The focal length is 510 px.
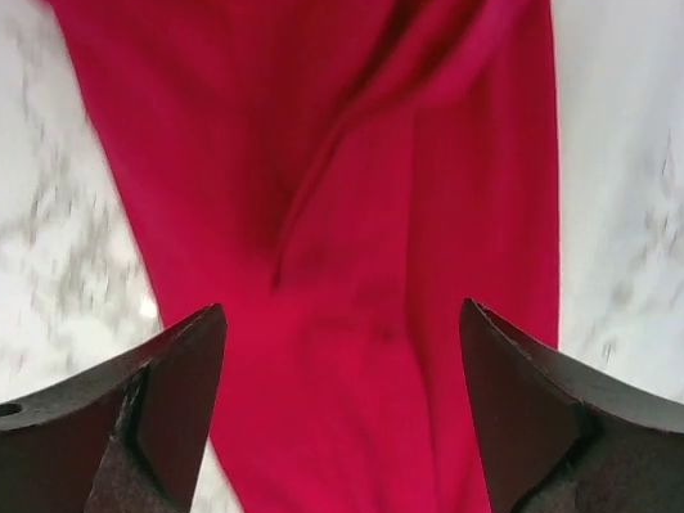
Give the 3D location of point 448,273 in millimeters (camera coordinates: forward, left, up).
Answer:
(235, -49, -8)

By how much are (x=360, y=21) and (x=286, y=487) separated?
235 mm

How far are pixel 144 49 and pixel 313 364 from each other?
0.507 ft

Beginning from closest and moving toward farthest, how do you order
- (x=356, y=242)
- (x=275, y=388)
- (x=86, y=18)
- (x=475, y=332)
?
1. (x=475, y=332)
2. (x=86, y=18)
3. (x=356, y=242)
4. (x=275, y=388)

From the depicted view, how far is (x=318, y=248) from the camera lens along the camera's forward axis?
8.67 inches

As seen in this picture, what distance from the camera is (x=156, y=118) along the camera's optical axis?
7.58 inches

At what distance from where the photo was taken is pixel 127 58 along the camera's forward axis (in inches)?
7.24

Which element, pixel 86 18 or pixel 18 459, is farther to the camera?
pixel 86 18

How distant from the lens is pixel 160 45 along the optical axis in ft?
0.604

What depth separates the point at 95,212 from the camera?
210mm

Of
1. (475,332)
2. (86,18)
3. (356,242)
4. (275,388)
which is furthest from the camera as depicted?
(275,388)

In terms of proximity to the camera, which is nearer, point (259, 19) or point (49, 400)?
point (49, 400)

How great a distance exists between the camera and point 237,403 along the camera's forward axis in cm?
24.8

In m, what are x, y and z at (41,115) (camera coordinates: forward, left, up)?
(0.193, 0.116, 0.055)

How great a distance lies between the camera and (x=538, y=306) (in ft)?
0.805

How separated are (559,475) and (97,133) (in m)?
0.194

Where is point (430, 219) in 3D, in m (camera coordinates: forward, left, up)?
(0.224, -0.039, 0.017)

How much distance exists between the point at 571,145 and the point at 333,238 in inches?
4.48

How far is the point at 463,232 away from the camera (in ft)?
0.748

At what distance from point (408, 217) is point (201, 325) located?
12.1 centimetres

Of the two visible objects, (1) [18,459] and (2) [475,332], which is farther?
(2) [475,332]

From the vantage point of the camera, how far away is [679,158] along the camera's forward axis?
0.760 ft

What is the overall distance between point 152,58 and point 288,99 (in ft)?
0.172
